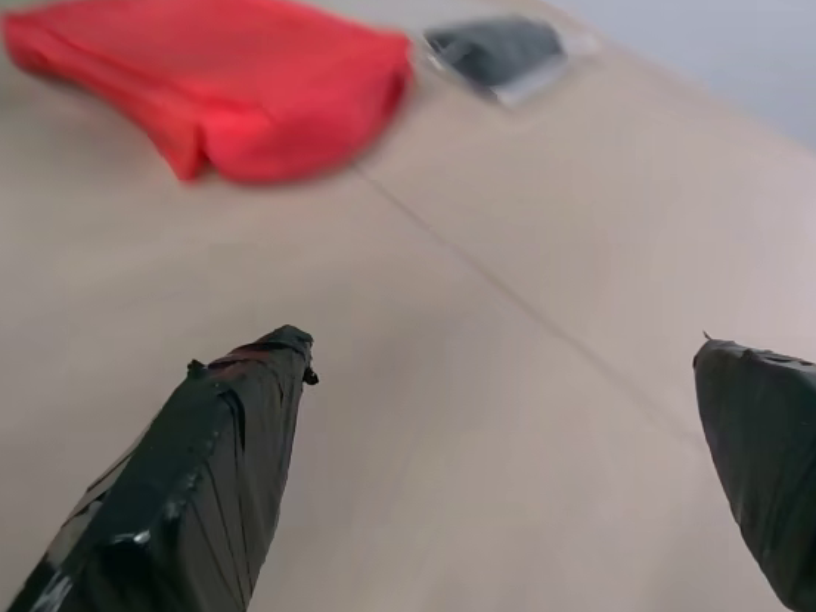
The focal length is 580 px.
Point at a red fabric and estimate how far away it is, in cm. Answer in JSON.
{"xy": [263, 86], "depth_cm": 32.4}
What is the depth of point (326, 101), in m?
0.330
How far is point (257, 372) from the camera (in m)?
0.078
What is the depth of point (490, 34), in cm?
45.1
